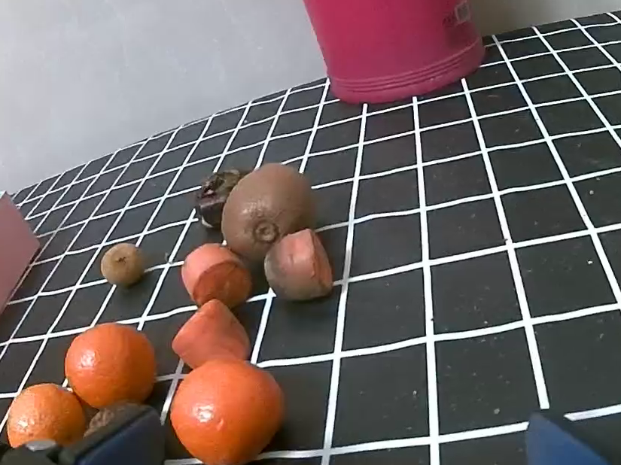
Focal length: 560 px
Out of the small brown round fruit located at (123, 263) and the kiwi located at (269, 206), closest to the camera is the kiwi.
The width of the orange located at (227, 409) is 3.8 centimetres.
